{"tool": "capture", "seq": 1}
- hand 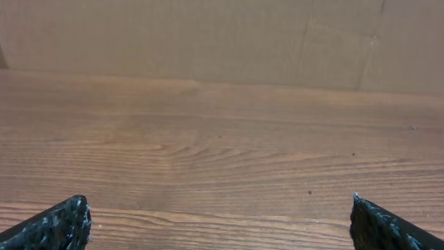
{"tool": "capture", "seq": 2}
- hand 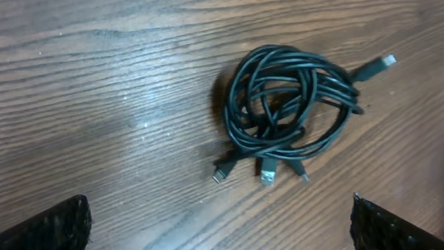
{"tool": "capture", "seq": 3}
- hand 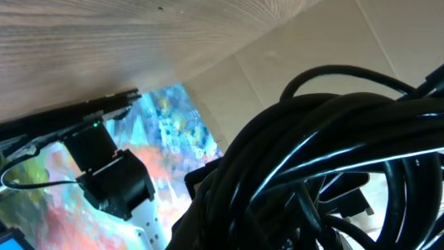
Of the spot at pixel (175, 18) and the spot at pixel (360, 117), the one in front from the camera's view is the spot at pixel (360, 117).
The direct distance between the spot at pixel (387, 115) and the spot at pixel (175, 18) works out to 0.24 m.
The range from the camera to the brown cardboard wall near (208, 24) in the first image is 0.56 m.
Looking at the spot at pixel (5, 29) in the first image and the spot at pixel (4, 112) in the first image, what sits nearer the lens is the spot at pixel (4, 112) in the first image.
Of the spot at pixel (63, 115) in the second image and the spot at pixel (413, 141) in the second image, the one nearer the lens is the spot at pixel (63, 115) in the second image.
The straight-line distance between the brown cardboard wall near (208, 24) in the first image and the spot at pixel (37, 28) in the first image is 0.37 m.
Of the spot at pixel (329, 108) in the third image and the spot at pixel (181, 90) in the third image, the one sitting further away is the spot at pixel (181, 90) in the third image.
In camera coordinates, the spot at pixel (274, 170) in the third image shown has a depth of 0.08 m.
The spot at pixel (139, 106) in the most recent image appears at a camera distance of 1.05 m.
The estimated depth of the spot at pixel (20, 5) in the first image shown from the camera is 0.56 m.
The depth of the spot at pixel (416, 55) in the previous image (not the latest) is 0.34 m.
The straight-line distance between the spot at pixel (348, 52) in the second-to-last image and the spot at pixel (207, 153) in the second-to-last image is 0.19 m.
